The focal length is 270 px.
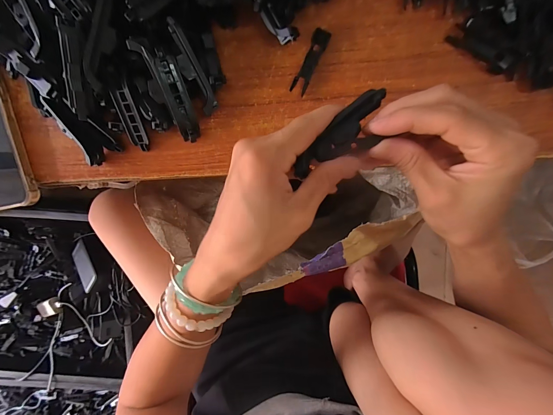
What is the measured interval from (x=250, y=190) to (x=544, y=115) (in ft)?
0.87

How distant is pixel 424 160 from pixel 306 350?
0.932 ft

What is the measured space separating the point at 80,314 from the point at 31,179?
57.3 centimetres

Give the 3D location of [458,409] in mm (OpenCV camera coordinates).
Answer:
(98, 109, 144)

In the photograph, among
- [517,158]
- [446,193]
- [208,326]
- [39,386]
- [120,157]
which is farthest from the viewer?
[39,386]

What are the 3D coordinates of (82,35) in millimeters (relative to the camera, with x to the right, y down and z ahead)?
(-150, -133, 206)

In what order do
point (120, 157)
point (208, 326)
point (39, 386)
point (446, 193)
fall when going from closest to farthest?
point (446, 193) < point (208, 326) < point (120, 157) < point (39, 386)

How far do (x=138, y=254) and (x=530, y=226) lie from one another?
84.6cm

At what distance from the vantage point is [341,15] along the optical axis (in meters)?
0.23

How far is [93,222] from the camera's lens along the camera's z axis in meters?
0.39

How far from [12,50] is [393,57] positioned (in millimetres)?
335

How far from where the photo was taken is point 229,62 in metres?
0.25

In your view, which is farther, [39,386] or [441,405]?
[39,386]

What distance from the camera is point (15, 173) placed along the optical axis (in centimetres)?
26.9

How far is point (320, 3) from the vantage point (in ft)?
0.76

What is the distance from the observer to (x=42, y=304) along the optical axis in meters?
0.67

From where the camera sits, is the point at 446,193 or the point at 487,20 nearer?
the point at 446,193

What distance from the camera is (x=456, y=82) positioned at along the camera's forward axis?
0.23m

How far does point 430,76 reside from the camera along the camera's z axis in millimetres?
233

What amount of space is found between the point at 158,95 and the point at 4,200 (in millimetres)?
199

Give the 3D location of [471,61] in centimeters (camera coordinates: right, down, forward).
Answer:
(16.7, -12.4, 22.7)

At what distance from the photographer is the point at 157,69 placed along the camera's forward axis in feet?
0.71
